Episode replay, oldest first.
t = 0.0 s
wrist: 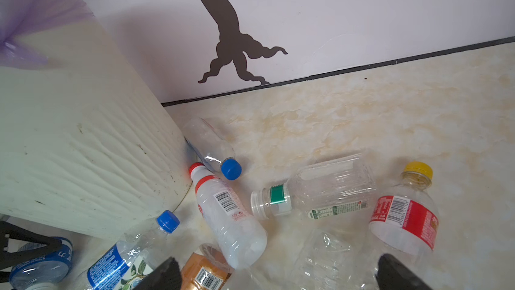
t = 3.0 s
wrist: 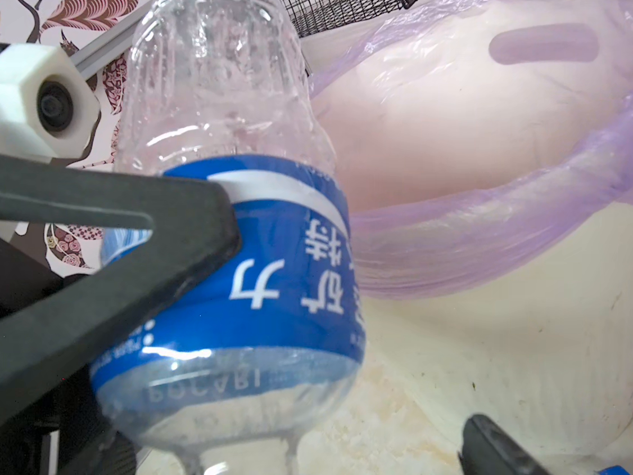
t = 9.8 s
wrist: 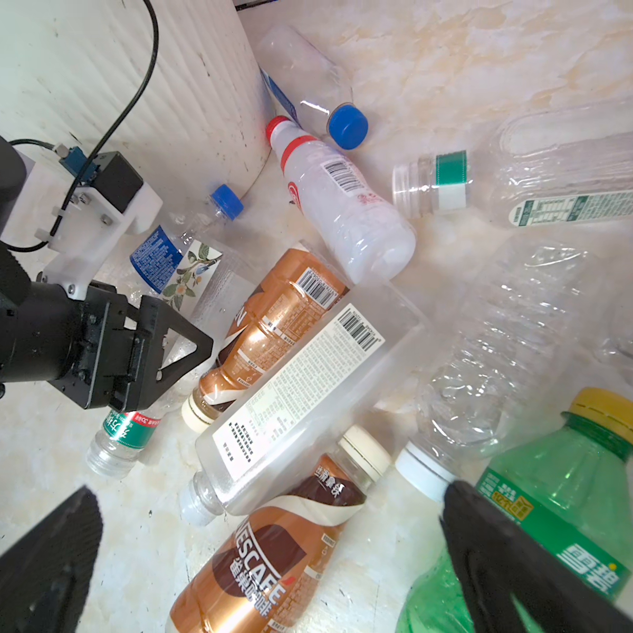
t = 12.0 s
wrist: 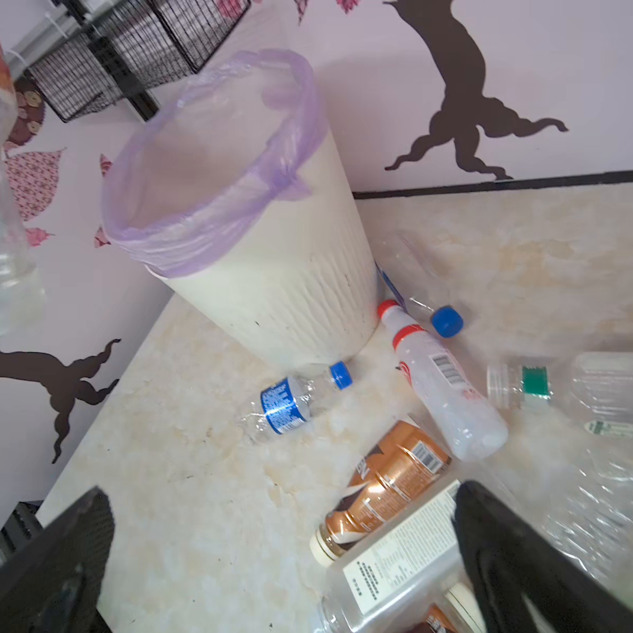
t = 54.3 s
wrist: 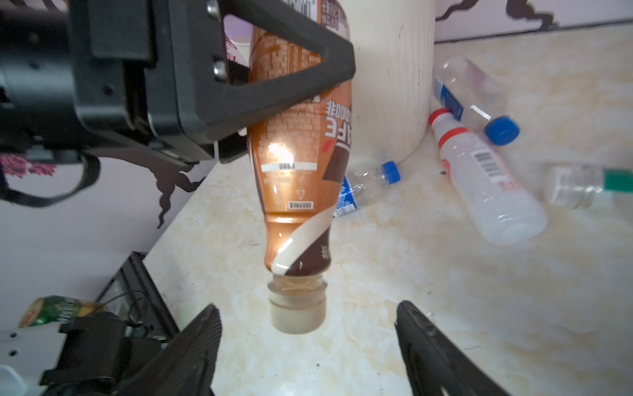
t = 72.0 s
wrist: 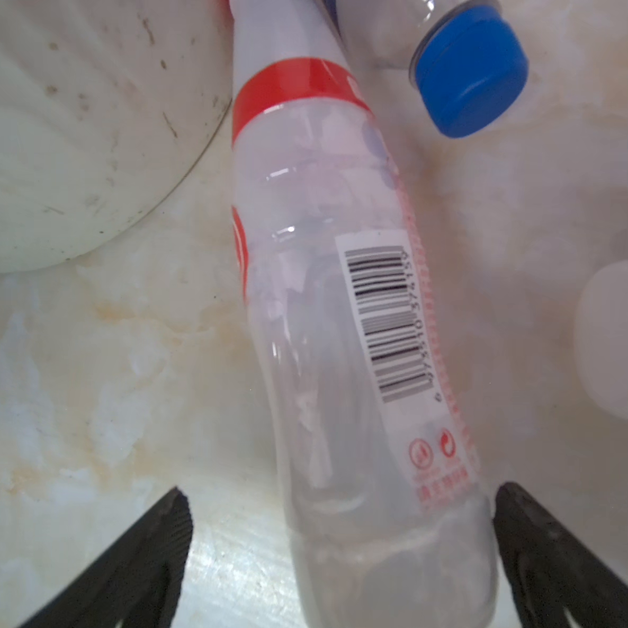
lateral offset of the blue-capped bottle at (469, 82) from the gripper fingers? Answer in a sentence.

The sideways correction needed to align the end effector with the blue-capped bottle at (469, 82) is 4.0 cm to the right.

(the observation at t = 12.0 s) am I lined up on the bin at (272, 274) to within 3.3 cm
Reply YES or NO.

NO

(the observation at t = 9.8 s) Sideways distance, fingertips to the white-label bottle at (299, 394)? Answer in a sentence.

The lateral move that lines the hand up with the white-label bottle at (299, 394) is 2.1 cm to the right.

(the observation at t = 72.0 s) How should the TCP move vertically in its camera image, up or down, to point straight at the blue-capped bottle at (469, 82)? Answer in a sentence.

In my own camera frame, to point at the blue-capped bottle at (469, 82) I have to go up.

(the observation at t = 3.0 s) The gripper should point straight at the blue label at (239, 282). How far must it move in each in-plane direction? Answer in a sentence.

The alignment correction needed for the blue label at (239, 282) in the gripper's frame is 1.0 cm to the left and 4.6 cm up.

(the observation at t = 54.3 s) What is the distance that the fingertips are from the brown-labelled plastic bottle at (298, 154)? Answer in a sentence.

The distance from the fingertips to the brown-labelled plastic bottle at (298, 154) is 6.6 cm.

